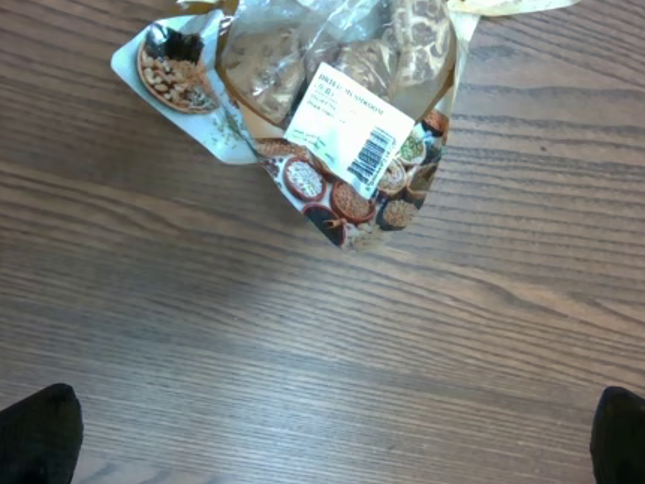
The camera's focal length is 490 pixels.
Question: camera to the surface at column 145, row 406 distance pls
[A] 148 mm
[B] 283 mm
[C] 542 mm
[D] 1038 mm
Answer: B

Question: camera-to-surface at column 192, row 478 minus camera-to-surface at column 371, row 210?
[A] 117 mm
[B] 80 mm
[C] 169 mm
Answer: B

Question: How far do you reckon the surface at column 371, row 210 is from the surface at column 145, row 406?
[A] 178 mm
[B] 105 mm
Answer: A

Question: Please report how much more distance separates the camera from the surface at column 579, row 292 than from the surface at column 71, row 21.
[A] 132 mm
[B] 65 mm
Answer: B

Question: I need to know if the surface at column 181, row 354 is closer than 560 mm to the camera.
[A] Yes
[B] No
Answer: A

